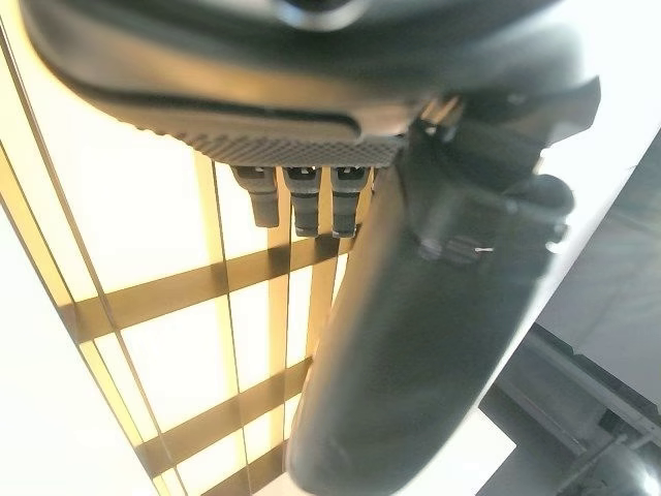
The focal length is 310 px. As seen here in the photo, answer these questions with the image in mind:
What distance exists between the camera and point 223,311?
833 millimetres

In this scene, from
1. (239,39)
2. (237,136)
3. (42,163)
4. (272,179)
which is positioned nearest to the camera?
(239,39)

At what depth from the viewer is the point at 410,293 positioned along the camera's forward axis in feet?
0.19

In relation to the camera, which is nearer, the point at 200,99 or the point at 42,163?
the point at 200,99

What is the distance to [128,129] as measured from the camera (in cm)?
50.0

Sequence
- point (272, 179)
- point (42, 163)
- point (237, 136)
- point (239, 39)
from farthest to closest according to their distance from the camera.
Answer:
point (42, 163), point (272, 179), point (237, 136), point (239, 39)

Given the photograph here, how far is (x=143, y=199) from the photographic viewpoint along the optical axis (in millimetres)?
571

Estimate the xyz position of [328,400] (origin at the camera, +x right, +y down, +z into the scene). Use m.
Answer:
(-0.004, 0.031, 0.072)

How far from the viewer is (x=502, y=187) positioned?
51 mm

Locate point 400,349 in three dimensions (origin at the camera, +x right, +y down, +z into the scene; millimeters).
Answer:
(11, 17, 62)

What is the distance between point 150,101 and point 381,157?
0.04 metres

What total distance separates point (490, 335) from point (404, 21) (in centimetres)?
5.3

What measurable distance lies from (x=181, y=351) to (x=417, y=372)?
90.5 cm

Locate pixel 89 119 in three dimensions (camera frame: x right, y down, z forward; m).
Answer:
(-0.374, -0.212, 0.465)

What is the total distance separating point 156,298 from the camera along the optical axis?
704 mm

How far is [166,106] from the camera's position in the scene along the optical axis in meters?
0.05

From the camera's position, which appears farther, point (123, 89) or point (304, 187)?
point (304, 187)

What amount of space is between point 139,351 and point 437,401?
0.86 metres

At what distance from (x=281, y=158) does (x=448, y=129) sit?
43mm

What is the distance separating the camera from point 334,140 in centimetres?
6.5

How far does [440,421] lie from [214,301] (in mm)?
807

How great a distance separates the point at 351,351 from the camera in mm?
66
